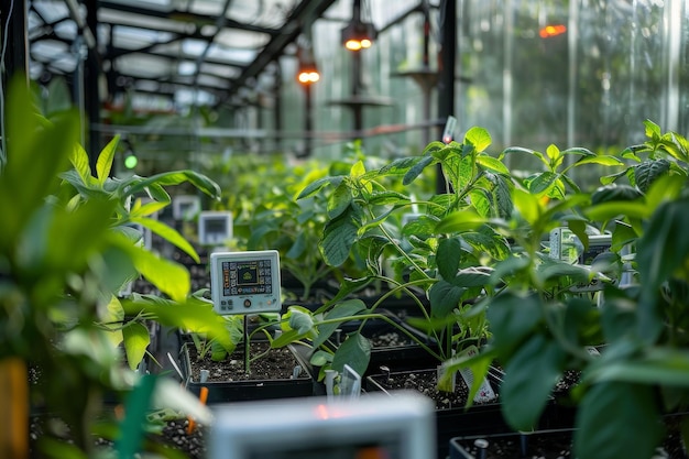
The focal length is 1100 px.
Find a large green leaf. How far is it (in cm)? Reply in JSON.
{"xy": [182, 315], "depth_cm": 127.8}
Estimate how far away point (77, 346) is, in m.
1.242
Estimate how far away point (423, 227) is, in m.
1.829
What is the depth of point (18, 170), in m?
1.232
